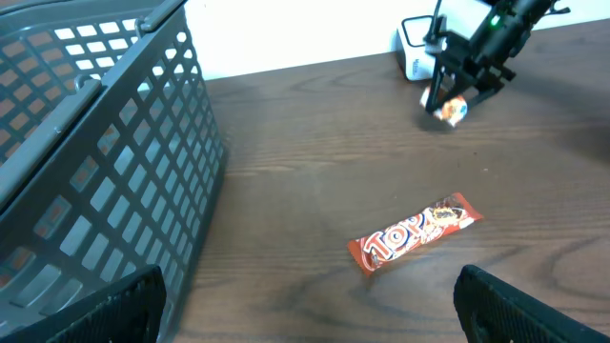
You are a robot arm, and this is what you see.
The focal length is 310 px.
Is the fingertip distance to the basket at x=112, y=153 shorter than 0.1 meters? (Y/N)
N

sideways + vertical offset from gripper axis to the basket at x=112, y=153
left 0.151 meters; down 0.020 meters

